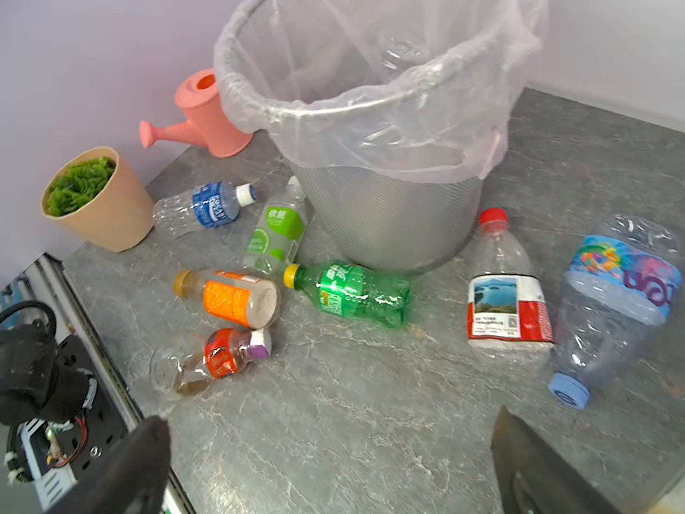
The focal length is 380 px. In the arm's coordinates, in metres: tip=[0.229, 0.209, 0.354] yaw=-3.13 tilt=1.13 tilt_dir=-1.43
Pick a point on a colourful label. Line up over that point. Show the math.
Colourful label: pixel (605, 257)
Going straight down, the gripper lands at: (424, 509)
Gap right in the picture ≈ 0.213 m
Gap up in the picture ≈ 0.194 m
Picture right, in the arm's axes = (cos(yaw), sin(yaw)) = (cos(-3.13), sin(-3.13)) = (-1.000, -0.012)
Picture up, in the arm's axes = (-sin(yaw), cos(yaw)) = (0.012, -1.000)
Move = gap right × picture right + gap up × picture up = 0.213 × (-1.000, -0.012) + 0.194 × (0.012, -1.000) = (-0.211, -0.197) m
Target = tip + move = (0.229, 0.209) + (-0.211, -0.197) = (0.018, 0.012) m
Length of the move = √((-0.211)² + (-0.197)²) = 0.289 m
Already lined up (within 0.02 m)? 0.289 ≥ 0.02, so no
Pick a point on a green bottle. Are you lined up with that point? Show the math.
Green bottle: pixel (356, 292)
Going straight down, the gripper lands at: (424, 509)
Gap right in the picture ≈ -0.045 m
Gap up in the picture ≈ 0.187 m
Picture right, in the arm's axes = (cos(yaw), sin(yaw)) = (cos(-3.13), sin(-3.13)) = (-1.000, -0.012)
Picture up, in the arm's axes = (-sin(yaw), cos(yaw)) = (0.012, -1.000)
Move = gap right × picture right + gap up × picture up = -0.045 × (-1.000, -0.012) + 0.187 × (0.012, -1.000) = (0.047, -0.186) m
Target = tip + move = (0.229, 0.209) + (0.047, -0.186) = (0.276, 0.023) m
Length of the move = √(0.047² + (-0.186)²) = 0.192 m
Lined up (within 0.02 m)? 0.192 ≥ 0.02, so no
